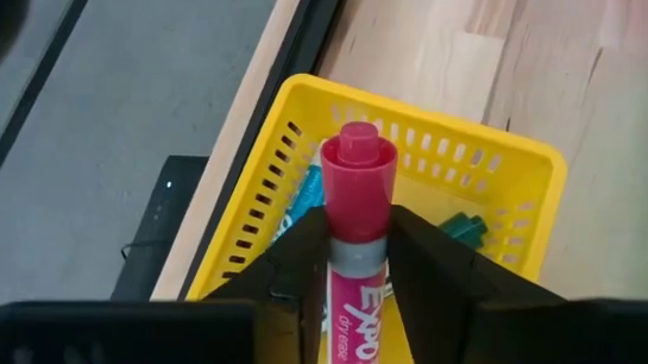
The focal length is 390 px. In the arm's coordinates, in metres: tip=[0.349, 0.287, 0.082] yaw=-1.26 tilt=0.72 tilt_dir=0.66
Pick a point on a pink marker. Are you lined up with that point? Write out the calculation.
Pink marker: pixel (356, 243)
Where the gripper would land, going straight down: (360, 225)
Gap right in the image ~ 0.000 m
Gap up in the image ~ -0.005 m
Image right, in the arm's axes = (cos(yaw), sin(yaw)) = (cos(-1.26), sin(-1.26)) = (0.306, -0.952)
Image up, in the arm's axes = (-sin(yaw), cos(yaw)) = (0.952, 0.306)
Move = gap right * image right + gap up * image up = 0.000 * (0.306, -0.952) + (-0.005) * (0.952, 0.306) = (-0.005, -0.002) m
Goal = tip + move = (0.349, 0.287) + (-0.005, -0.002) = (0.344, 0.285) m
Length of the move = sqrt((-0.005)**2 + (-0.002)**2) = 0.005 m
Lined up (within 0.02 m)? 0.005 < 0.02, so yes
